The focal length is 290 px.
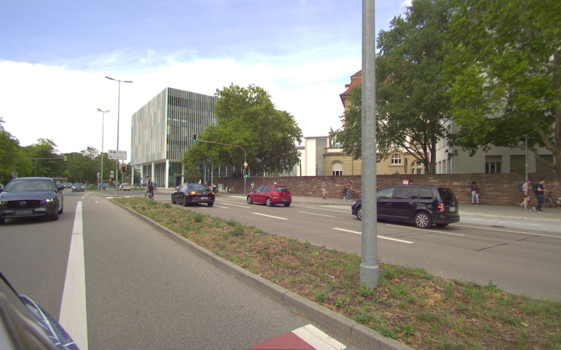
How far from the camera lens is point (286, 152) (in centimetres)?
4616

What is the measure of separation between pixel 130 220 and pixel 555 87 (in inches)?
840

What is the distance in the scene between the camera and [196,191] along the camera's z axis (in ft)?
56.4

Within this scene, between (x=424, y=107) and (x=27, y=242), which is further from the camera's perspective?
(x=424, y=107)

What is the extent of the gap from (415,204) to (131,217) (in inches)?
443

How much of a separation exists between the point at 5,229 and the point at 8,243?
10.4ft

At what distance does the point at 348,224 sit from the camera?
11.6 meters

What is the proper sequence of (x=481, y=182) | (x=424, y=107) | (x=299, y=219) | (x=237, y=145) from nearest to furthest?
1. (x=299, y=219)
2. (x=481, y=182)
3. (x=424, y=107)
4. (x=237, y=145)

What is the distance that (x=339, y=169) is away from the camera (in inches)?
1818

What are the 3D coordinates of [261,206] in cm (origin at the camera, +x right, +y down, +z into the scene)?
(-107, 229, 2110)

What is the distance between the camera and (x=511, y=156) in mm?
27437

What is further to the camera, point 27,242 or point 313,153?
point 313,153

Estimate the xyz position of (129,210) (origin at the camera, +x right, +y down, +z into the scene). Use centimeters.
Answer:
(-688, 167, 1366)

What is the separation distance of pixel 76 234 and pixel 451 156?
83.8 ft

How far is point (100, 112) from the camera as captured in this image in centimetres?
5313

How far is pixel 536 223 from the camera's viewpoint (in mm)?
13269

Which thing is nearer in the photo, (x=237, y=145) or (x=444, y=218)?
(x=444, y=218)

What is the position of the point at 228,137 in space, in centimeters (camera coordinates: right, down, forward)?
(-586, -429, 3552)

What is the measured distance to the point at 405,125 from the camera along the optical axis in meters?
20.1

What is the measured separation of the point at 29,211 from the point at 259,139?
1172 inches

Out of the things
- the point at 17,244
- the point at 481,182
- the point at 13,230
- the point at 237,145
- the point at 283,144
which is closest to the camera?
the point at 17,244

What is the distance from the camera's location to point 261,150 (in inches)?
1776

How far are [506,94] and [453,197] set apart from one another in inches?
338
